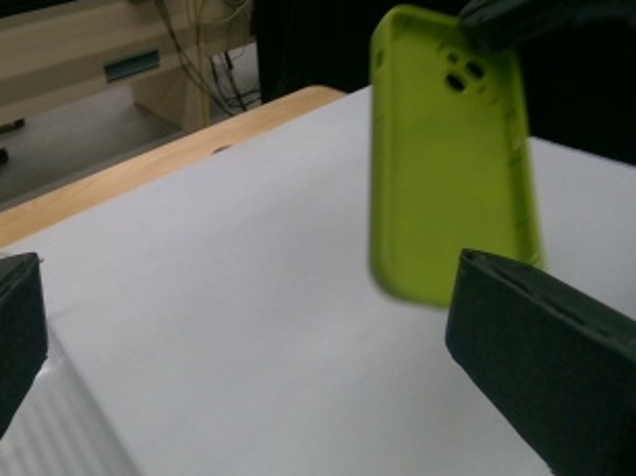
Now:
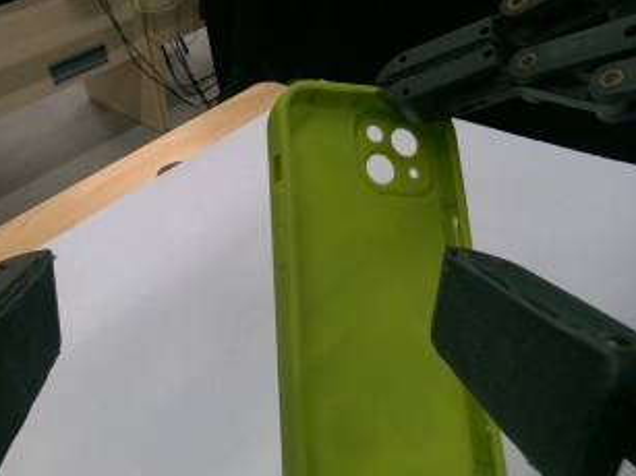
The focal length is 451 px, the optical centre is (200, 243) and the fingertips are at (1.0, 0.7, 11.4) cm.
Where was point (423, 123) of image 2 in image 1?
[492, 52]
